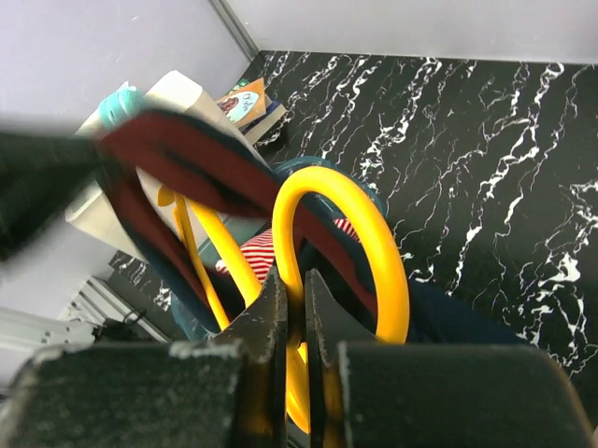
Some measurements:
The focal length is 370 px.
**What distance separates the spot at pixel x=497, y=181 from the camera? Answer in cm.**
56 centimeters

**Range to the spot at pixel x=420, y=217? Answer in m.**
0.59 meters

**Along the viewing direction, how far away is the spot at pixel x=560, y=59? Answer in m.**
0.61 meters

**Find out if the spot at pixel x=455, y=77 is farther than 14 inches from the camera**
yes

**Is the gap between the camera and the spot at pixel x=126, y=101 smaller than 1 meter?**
yes

